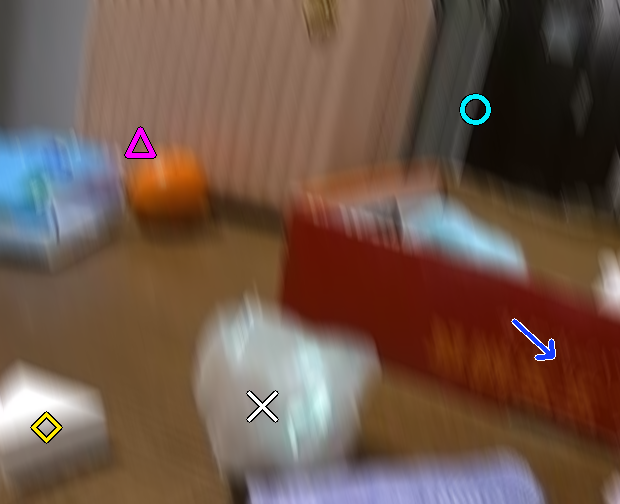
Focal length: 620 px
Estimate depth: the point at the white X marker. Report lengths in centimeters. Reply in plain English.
Roughly 17.6 centimeters.
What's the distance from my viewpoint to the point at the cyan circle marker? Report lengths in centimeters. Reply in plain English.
Approximately 461.4 centimeters.
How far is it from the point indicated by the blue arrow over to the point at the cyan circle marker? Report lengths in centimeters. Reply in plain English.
Approximately 465.6 centimeters.
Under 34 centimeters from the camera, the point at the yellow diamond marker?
Yes
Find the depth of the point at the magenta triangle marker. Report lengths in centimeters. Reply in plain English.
55.4 centimeters or so.
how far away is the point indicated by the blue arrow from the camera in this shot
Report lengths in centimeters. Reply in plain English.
I'd estimate 25.2 centimeters.
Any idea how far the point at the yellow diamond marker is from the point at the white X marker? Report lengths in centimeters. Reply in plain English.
They're about 8.2 centimeters apart.
